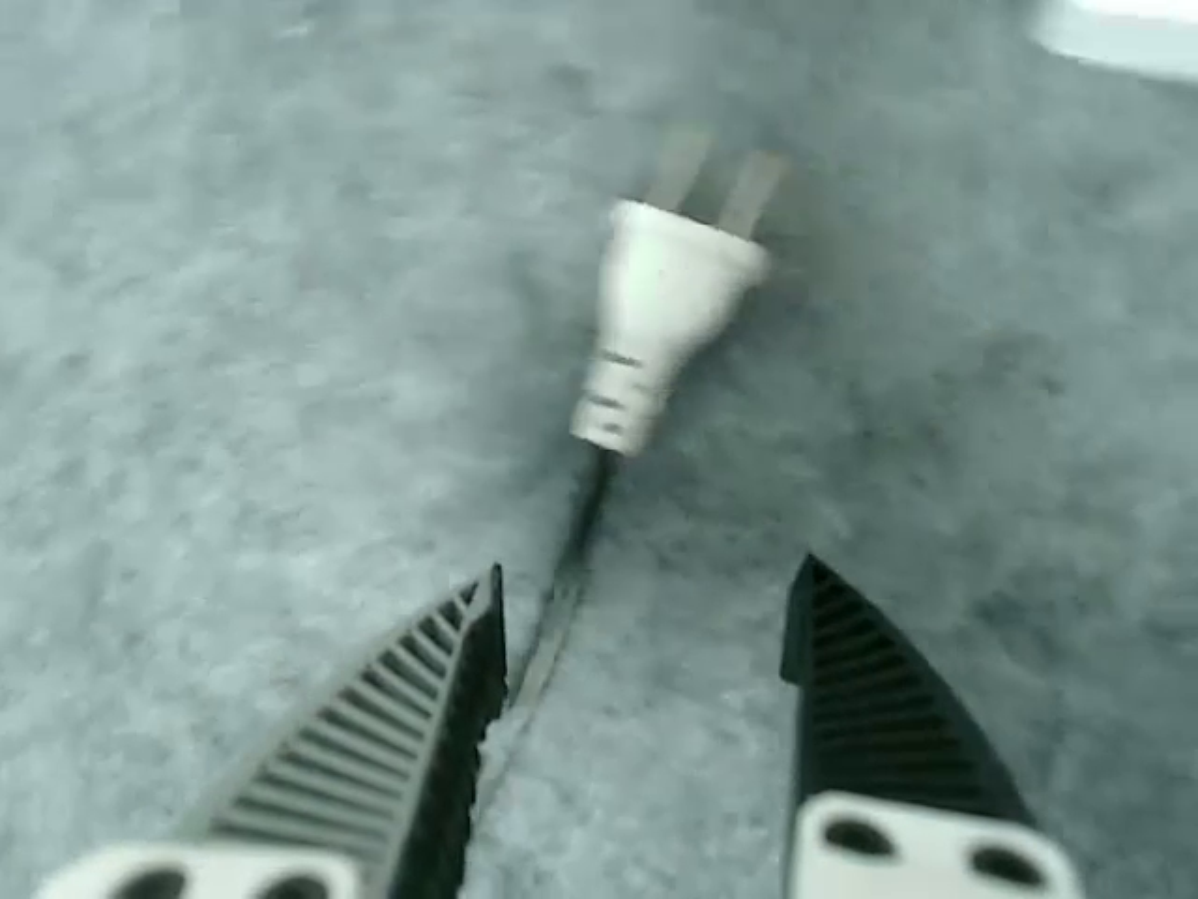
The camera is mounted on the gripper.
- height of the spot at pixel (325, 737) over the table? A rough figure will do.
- 6 cm
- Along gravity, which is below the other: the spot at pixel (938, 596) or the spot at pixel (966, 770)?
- the spot at pixel (938, 596)
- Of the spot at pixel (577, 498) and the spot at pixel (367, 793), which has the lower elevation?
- the spot at pixel (577, 498)
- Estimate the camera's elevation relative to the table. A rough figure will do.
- 15 cm
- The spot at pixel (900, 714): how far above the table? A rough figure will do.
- 5 cm
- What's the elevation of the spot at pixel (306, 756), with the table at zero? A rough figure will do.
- 7 cm
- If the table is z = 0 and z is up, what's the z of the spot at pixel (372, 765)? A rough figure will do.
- 7 cm
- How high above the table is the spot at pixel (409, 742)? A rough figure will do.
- 6 cm
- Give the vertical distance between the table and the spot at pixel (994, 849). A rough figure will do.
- 7 cm
